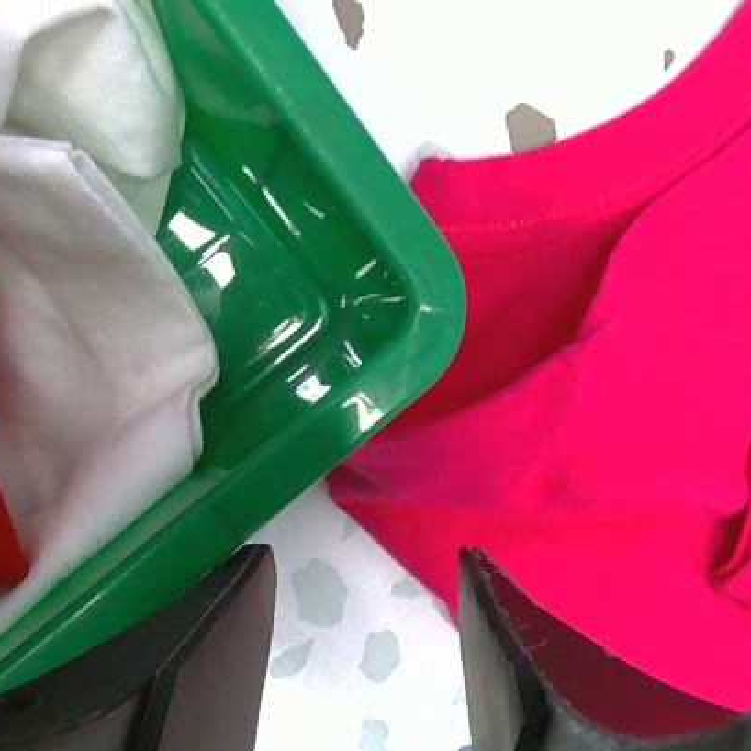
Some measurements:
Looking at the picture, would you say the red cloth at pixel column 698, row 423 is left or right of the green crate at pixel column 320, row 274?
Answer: right
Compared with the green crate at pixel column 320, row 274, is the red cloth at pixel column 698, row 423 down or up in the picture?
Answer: down
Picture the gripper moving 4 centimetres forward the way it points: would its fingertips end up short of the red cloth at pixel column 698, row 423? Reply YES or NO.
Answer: YES.
